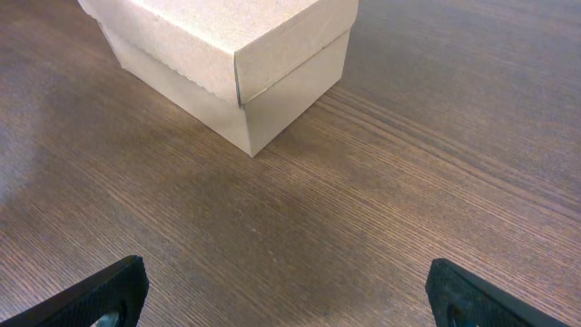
How far do you reckon point (478, 205) is from the container at (228, 45) in millimeters? Reply in plain English.
Answer:
distance from point (478, 205) to the container at (228, 45) is roughly 212 mm
Tell me the distance from the viewpoint to the container at (228, 45). (Unit: millimeters) Reply in plain English.
Answer:
The container at (228, 45) lies at roughly 165 mm from the camera.
Which lies at the greater depth: point (478, 205) or point (486, 86)? Reply in plain English.
Answer:
Of point (478, 205) and point (486, 86), the camera is farther from point (486, 86).
Check whether the distance from the camera to point (357, 43) is below 180 mm.
Answer:
no
Which is further into the scene, point (479, 95) or point (132, 26)? Reply in plain English.
Answer:
Between point (479, 95) and point (132, 26), the one lying at greater depth is point (479, 95).
I'm wondering how far point (544, 193) is from point (380, 144). (Unit: millimeters) Reply in plain English.
Answer:
The direct distance between point (380, 144) and point (544, 193) works out to 130 mm.
